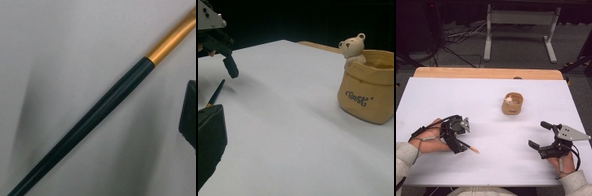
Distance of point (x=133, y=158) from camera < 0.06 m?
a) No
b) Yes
a
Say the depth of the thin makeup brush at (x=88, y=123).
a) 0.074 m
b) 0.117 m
b
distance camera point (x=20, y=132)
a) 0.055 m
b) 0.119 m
b
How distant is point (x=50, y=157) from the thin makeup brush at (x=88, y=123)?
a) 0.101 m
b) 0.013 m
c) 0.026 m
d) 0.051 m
c
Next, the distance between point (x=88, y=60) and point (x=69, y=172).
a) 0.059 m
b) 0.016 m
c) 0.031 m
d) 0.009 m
a
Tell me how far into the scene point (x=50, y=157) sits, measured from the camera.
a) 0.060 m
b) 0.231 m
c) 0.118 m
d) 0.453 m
c
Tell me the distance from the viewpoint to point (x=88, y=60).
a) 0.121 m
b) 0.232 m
a
